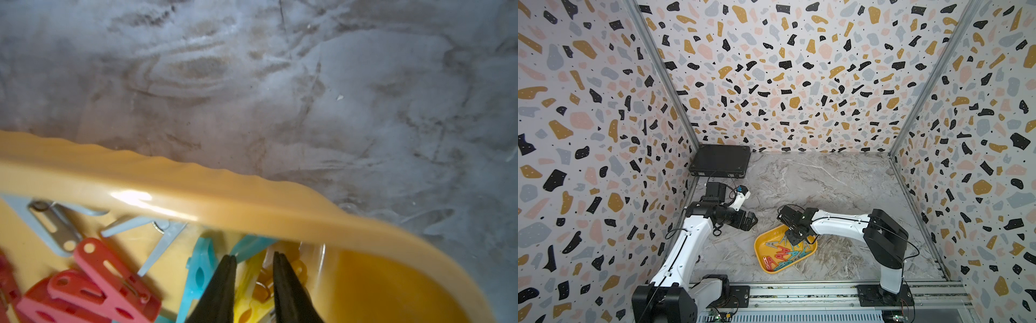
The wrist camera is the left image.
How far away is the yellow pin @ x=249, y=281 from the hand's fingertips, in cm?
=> roughly 1.3 centimeters
